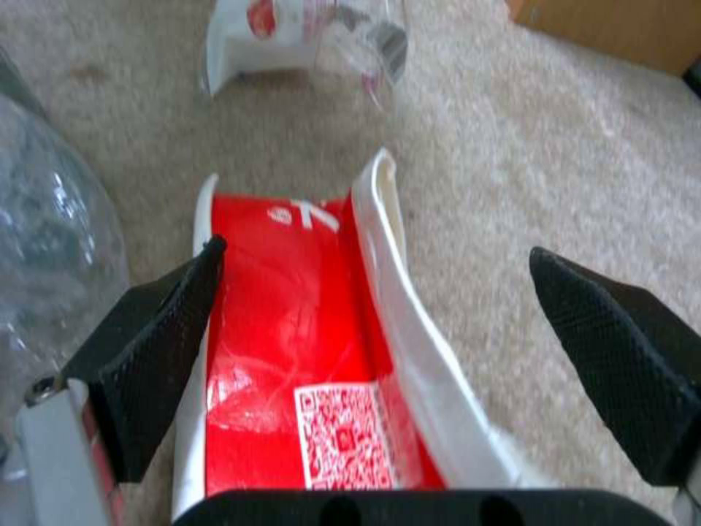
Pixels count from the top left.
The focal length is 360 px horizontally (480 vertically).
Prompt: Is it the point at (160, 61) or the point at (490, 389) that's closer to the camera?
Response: The point at (490, 389)

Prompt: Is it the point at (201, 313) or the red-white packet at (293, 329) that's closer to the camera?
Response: The point at (201, 313)

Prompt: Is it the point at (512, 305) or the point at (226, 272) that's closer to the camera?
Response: The point at (226, 272)

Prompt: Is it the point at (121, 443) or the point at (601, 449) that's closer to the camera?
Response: The point at (121, 443)

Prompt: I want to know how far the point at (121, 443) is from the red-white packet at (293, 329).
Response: 0.067 metres

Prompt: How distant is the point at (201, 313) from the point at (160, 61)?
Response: 0.140 metres

